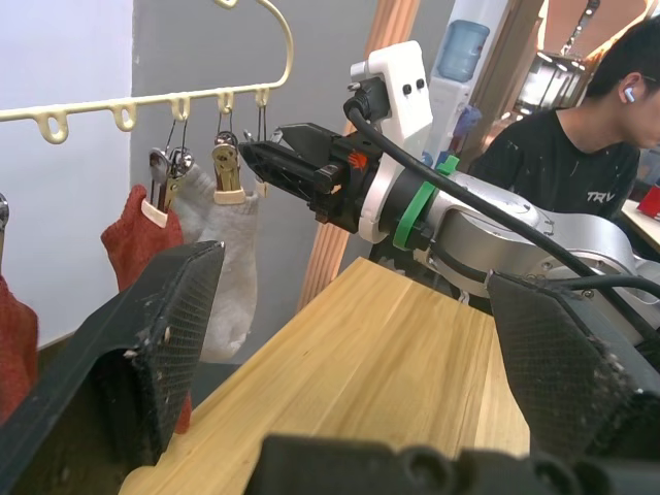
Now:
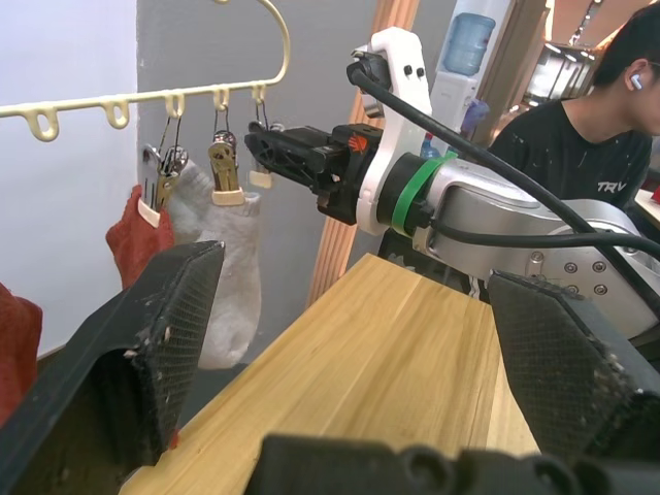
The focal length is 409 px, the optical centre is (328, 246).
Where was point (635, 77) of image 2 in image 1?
[629, 90]
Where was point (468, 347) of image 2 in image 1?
[457, 352]
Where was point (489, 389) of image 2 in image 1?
[477, 394]
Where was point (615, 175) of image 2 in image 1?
[604, 186]
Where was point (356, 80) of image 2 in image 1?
moved
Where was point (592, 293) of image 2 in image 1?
hidden
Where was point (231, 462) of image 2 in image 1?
[222, 464]
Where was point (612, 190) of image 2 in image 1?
[600, 200]
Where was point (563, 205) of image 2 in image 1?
moved
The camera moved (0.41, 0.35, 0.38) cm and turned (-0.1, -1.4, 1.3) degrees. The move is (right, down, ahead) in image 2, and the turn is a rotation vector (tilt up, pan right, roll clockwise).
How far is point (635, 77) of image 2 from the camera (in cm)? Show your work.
In image 1: (629, 90)
Lens distortion: too large to triangulate
Depth by eye ≈ 77.9 cm
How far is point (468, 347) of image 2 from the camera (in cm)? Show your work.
In image 1: (457, 352)
Lens distortion: small
With the camera's turn undone = (457, 352) rotated by (0.1, 1.4, -1.3) degrees = (470, 349)
Disparity in x = 470 − 468 = 2 px, too small to triangulate
Depth by eye ≈ 53.8 cm
